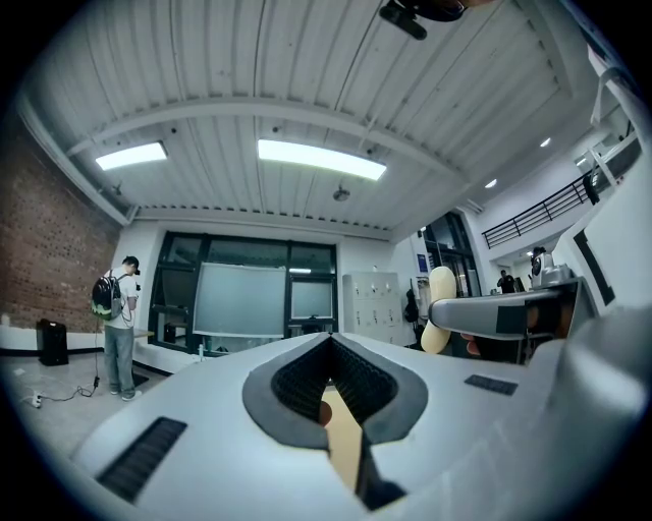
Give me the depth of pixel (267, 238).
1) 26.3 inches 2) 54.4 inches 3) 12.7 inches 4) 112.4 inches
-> 4
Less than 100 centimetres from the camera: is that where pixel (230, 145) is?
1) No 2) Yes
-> 1
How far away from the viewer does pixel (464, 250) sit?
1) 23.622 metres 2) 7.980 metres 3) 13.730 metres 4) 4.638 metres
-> 4
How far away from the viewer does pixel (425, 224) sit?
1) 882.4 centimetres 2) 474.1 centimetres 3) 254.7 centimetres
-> 3
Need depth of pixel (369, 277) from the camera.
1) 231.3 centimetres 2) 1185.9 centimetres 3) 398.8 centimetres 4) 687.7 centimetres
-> 1
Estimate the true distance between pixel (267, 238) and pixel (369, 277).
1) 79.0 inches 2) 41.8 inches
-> 1
